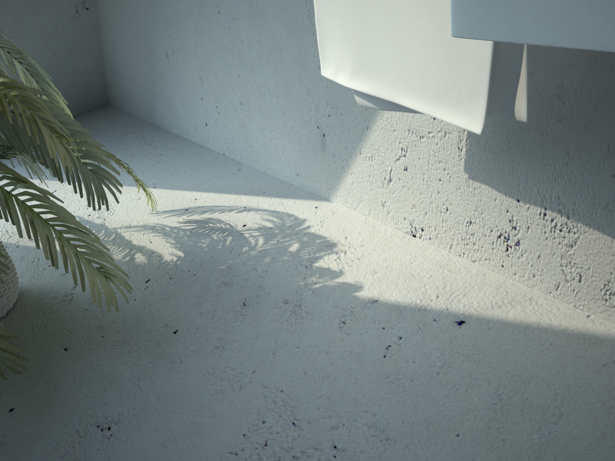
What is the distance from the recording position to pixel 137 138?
250cm

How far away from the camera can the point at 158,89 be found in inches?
93.8

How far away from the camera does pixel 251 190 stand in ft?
6.14

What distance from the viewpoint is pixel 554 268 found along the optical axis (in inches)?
45.5

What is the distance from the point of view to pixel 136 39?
2.31 m

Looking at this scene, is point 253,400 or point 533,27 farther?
point 253,400

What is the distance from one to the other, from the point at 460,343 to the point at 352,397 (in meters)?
0.26

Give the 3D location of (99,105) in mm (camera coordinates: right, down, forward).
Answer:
(-1172, -707, 3008)

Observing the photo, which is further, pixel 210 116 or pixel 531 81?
pixel 210 116

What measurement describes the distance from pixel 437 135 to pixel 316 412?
67 cm

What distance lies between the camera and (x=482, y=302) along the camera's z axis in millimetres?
1222

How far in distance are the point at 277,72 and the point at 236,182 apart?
48 cm

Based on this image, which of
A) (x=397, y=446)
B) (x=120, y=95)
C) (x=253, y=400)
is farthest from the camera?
(x=120, y=95)

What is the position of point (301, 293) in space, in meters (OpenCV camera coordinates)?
(-0.02, 0.16, 1.36)

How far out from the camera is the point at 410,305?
4.11 feet

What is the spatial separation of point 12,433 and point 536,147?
1235mm

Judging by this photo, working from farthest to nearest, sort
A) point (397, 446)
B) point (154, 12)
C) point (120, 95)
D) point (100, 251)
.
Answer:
point (120, 95), point (154, 12), point (100, 251), point (397, 446)

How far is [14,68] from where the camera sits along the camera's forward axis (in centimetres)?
158

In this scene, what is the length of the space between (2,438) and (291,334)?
648mm

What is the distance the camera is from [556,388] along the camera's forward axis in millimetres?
1000

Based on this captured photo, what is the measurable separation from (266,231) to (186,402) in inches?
25.0

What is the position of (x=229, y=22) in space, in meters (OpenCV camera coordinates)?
(-0.25, -0.66, 1.68)

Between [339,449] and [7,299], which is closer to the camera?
[339,449]
